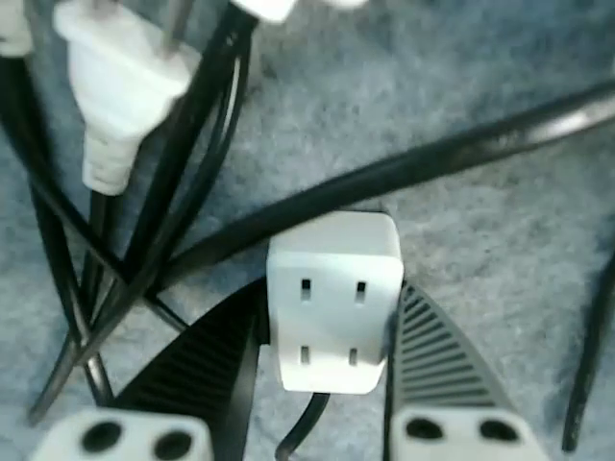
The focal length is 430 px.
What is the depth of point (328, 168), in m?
0.13
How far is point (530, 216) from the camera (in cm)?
13.5
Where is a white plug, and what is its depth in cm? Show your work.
Position in the image: (333, 266)
Edges: (268, 302), (397, 302)
Apparent size = 397 - 268 = 129 px
Real size ≈ 3.5 cm
Depth = focal length * real size / apparent size = 430 * 3.5 / 129 = 11.7 cm
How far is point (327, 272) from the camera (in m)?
0.11
